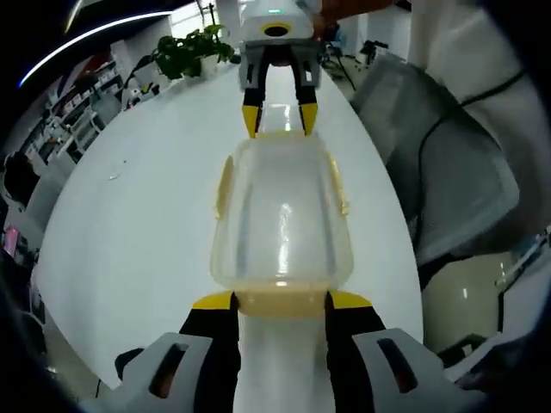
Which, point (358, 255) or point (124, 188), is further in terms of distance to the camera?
point (124, 188)

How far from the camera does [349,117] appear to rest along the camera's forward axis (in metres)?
0.36

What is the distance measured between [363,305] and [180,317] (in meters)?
0.20

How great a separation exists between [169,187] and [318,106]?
0.38m

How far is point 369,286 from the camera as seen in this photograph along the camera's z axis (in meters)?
0.18

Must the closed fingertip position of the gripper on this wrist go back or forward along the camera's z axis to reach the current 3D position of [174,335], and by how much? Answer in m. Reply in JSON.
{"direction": "back", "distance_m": 0.073}

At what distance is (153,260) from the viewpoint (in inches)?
8.21

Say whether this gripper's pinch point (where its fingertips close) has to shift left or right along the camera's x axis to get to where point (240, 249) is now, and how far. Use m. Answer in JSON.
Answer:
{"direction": "left", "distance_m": 0.039}

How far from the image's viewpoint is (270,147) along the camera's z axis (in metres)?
0.25

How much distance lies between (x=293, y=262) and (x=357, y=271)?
3.26 inches

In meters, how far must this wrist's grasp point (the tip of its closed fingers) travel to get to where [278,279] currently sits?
0.05

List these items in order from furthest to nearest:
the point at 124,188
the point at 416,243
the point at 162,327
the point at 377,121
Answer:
the point at 377,121, the point at 124,188, the point at 416,243, the point at 162,327

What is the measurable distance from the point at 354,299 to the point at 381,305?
127mm

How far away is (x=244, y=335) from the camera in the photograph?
160 mm

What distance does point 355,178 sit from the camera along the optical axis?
0.26 meters

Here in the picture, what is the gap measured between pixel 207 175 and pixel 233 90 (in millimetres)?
386

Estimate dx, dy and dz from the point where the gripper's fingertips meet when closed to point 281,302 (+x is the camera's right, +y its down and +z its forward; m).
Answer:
(0.004, 0.015, -0.010)

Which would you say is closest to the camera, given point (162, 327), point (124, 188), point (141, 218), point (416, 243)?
point (162, 327)

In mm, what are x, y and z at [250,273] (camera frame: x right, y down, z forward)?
(-30, 65, 171)

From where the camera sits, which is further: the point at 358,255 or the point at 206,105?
the point at 206,105

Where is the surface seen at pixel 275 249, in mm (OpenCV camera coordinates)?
(-4, 43, 182)

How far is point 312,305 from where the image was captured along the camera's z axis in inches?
4.49

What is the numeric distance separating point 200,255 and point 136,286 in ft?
0.40

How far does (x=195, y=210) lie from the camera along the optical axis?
0.817 ft

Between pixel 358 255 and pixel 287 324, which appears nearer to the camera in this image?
pixel 287 324

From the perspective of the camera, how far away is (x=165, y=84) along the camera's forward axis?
26.47 inches

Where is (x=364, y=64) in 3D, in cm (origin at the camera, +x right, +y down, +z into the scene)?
(202.1, -341.8, 300.4)
